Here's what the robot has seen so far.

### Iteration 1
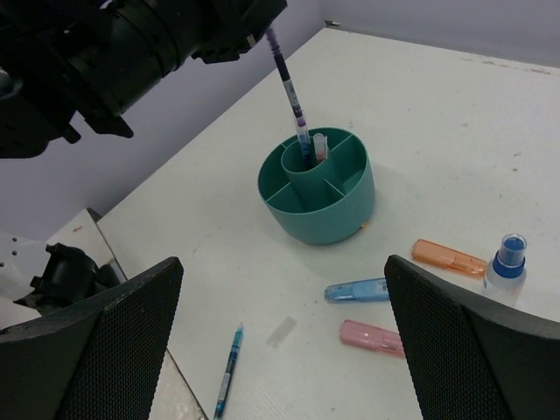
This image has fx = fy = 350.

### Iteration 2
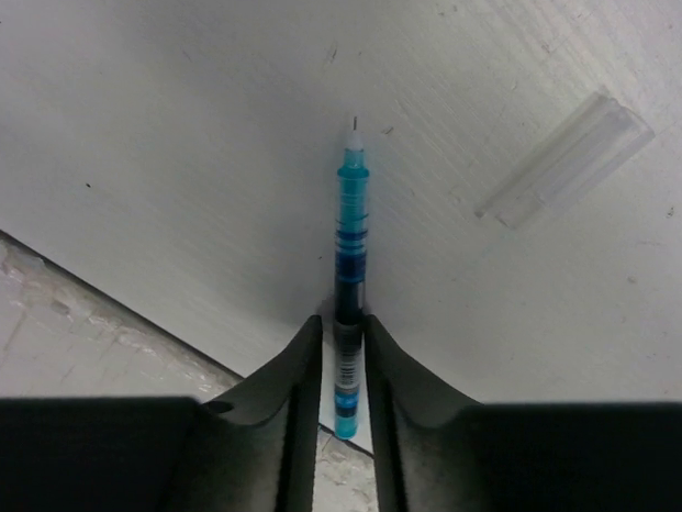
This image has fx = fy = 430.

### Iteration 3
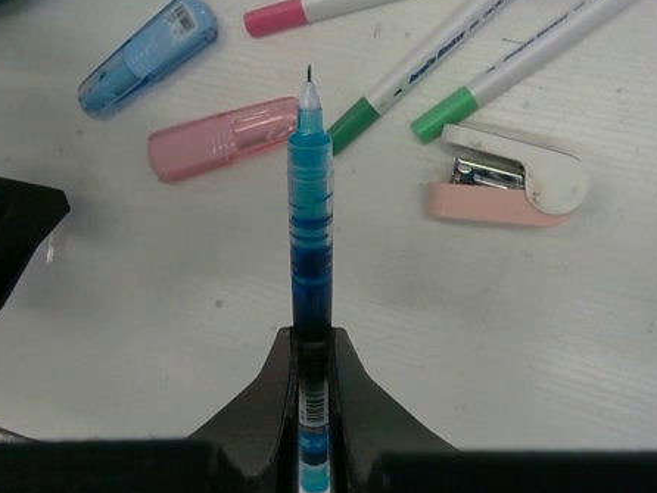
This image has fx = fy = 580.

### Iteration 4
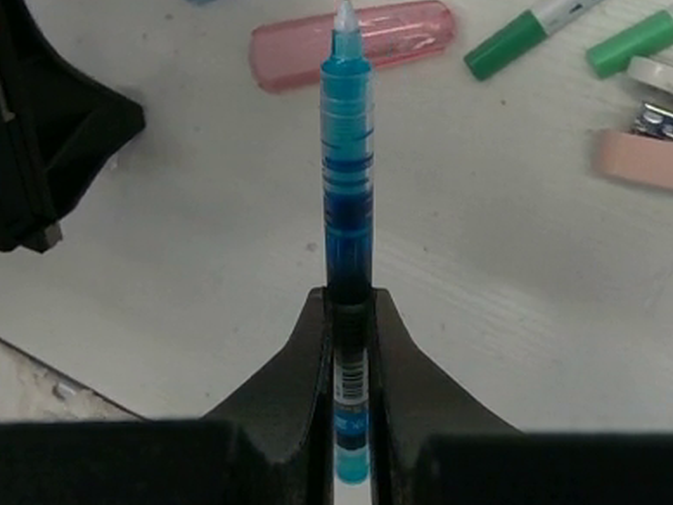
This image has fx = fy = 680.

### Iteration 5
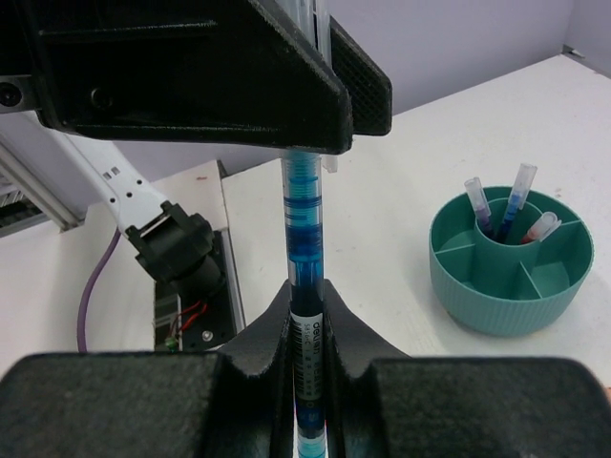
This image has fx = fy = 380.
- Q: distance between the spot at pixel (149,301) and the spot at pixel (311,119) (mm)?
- roughly 540 millimeters
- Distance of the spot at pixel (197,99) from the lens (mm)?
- roughly 82 millimeters
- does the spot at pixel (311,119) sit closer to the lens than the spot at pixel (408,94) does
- yes
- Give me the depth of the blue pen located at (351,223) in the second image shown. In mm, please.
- roughly 125 millimeters
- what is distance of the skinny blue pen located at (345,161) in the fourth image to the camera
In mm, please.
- roughly 121 millimeters
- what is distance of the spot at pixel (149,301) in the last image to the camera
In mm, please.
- roughly 543 millimeters
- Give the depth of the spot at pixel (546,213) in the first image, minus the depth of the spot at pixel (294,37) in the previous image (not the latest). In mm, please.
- 131 millimeters
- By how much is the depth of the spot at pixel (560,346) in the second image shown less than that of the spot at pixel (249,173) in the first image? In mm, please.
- 478 millimeters
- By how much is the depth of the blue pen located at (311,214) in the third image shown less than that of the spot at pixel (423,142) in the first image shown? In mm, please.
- 405 millimeters
